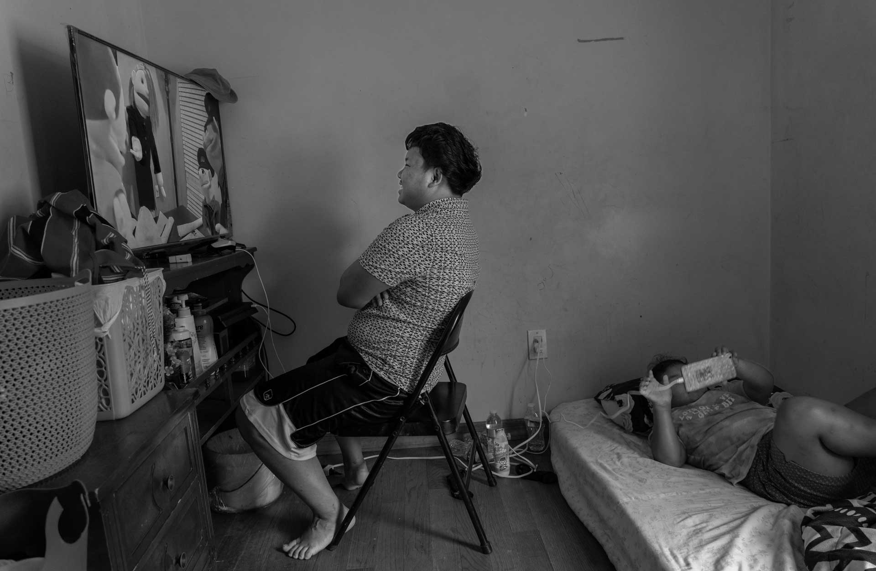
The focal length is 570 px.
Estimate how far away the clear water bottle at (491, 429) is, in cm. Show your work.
Opposite edges: (493, 411), (493, 462)
Actual span ≈ 20.7 cm
Span in the image = 462 - 411 = 51 px
Depth = focal length × actual span / span in the image = 570 × 20.7 / 51 = 231.4 cm
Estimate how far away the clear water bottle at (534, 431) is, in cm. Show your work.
Opposite edges: (532, 402), (538, 453)
Actual span ≈ 22.0 cm
Span in the image = √((538 - 532)² + (453 - 402)²) = 51 px
Depth = focal length × actual span / span in the image = 570 × 22.0 / 51 = 245.9 cm
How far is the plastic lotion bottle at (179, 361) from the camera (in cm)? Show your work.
Opposite edges: (180, 326), (182, 388)
Actual span ≈ 17.0 cm
Span in the image = √((182 - 180)² + (388 - 326)²) = 62 px
Depth = focal length × actual span / span in the image = 570 × 17.0 / 62 = 156.3 cm
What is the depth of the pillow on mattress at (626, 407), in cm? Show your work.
Opposite edges: (627, 380), (646, 436)
Actual span ≈ 22.1 cm
Span in the image = √((646 - 627)² + (436 - 380)²) = 59 px
Depth = focal length × actual span / span in the image = 570 × 22.1 / 59 = 213.5 cm
